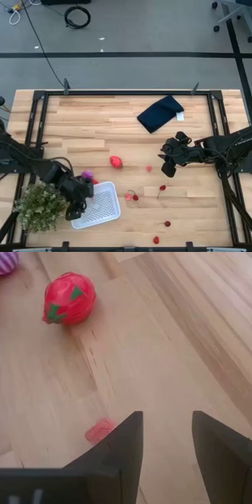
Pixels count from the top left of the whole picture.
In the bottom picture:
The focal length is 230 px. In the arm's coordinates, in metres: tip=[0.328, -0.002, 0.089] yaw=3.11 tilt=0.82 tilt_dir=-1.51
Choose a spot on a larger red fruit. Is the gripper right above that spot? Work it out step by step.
Larger red fruit: at (69, 297)
Going straight down, the gripper lands at: (173, 451)
Gap right in the picture ≈ -0.099 m
Gap up in the picture ≈ 0.143 m
Picture right, in the arm's axes = (cos(yaw), sin(yaw)) = (cos(3.11), sin(3.11)) = (-1.000, 0.032)
Picture up, in the arm's axes = (-sin(yaw), cos(yaw)) = (-0.032, -1.000)
Move = gap right * picture right + gap up * picture up = -0.099 * (-1.000, 0.032) + 0.143 * (-0.032, -1.000) = (0.094, -0.146) m
Target = tip + move = (0.328, -0.002) + (0.094, -0.146) = (0.422, -0.148) m
Length of the move = sqrt(0.094^2 + (-0.146)^2) = 0.174 m
Lined up (within 0.02 m)? 0.174 >= 0.02, so no
